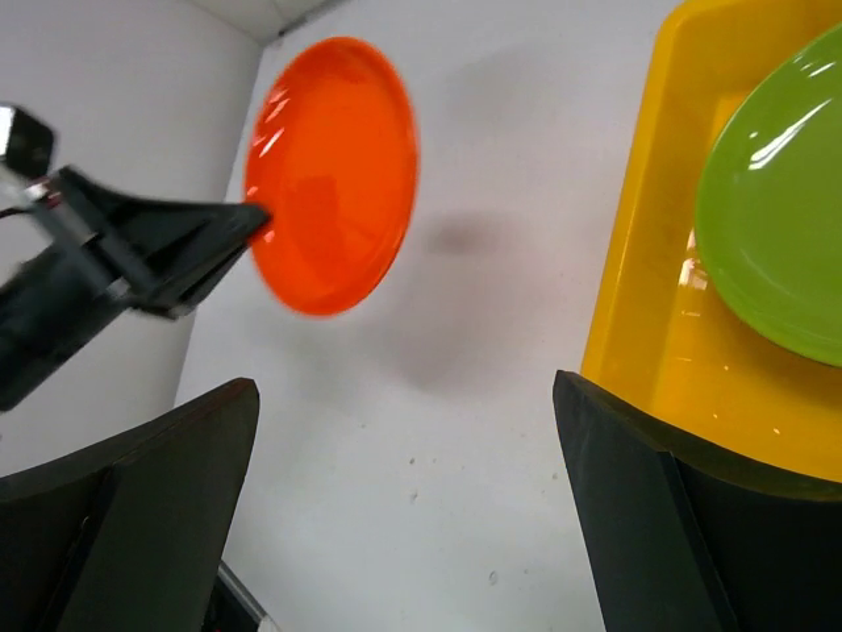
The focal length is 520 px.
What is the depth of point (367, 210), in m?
0.265
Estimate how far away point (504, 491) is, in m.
0.346
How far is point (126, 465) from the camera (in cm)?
8.5
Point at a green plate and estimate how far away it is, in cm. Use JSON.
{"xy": [770, 190], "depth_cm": 22.3}
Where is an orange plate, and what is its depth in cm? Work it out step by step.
Pixel: (332, 167)
Edge pixels: (330, 38), (330, 314)
Size in the image = 314 - 38 = 276 px
True size ≈ 14.6 cm
Depth = focal length * true size / size in the image = 520 * 14.6 / 276 = 27.5 cm
